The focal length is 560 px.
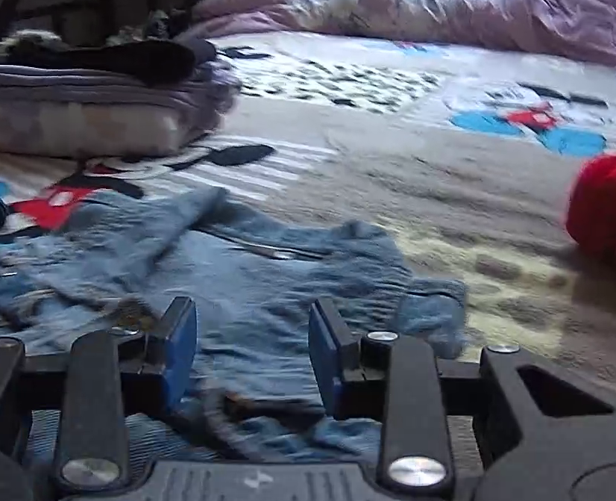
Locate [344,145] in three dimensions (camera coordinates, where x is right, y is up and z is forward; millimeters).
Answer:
(36, 101, 533)

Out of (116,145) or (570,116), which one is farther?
(570,116)

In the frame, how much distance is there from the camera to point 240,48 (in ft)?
3.661

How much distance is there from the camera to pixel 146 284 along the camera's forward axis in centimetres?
27.4

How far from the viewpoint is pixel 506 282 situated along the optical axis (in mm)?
323

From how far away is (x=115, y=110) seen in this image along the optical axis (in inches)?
19.27

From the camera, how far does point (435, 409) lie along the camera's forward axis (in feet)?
0.242

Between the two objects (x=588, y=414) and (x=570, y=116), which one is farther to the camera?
(x=570, y=116)

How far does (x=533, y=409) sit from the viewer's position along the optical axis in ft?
0.234

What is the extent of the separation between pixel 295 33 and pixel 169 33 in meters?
0.657

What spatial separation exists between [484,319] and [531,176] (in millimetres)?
227

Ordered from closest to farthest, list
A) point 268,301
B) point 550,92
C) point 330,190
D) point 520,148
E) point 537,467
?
point 537,467 → point 268,301 → point 330,190 → point 520,148 → point 550,92

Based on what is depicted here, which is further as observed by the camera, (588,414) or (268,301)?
(268,301)

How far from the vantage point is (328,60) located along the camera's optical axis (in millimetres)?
1013

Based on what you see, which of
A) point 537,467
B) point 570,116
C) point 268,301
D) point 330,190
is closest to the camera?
point 537,467

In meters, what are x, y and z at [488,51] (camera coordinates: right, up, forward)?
(0.423, 0.440, 1.166)

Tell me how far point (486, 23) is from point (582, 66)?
27.1cm

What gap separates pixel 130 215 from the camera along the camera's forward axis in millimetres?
318

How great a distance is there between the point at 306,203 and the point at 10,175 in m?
0.274

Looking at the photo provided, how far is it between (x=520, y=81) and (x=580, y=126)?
288mm

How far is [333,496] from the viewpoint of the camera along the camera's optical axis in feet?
0.191

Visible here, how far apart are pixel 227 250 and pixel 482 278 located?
0.154m

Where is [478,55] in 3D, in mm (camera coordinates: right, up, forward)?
(378, 410, 1113)
